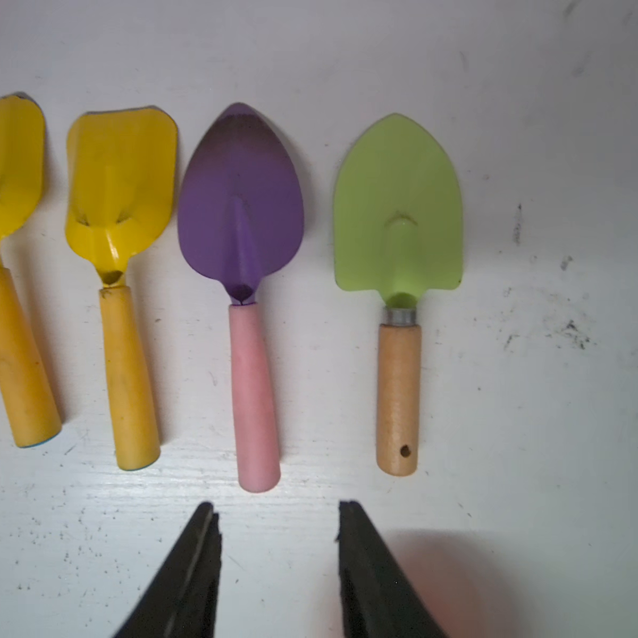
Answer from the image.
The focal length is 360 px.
Q: Along the approach axis, how far is the pink handle at column 255, row 399 ahead of the jaws?
a: 21.1 cm
b: 9.7 cm
A: b: 9.7 cm
Q: Need to know: does aligning with the pink handle at column 255, row 399 require a leftward move of the jaws?
a: No
b: Yes
A: b: Yes
Q: Along the gripper's forward direction, how far do the fingertips have left to the wooden handle at column 399, row 396?
a: 9.5 cm
b: 6.1 cm
A: a: 9.5 cm
Q: Which way to the wooden handle at column 399, row 396 from the tool tip, left or right?
a: left
b: right
A: b: right
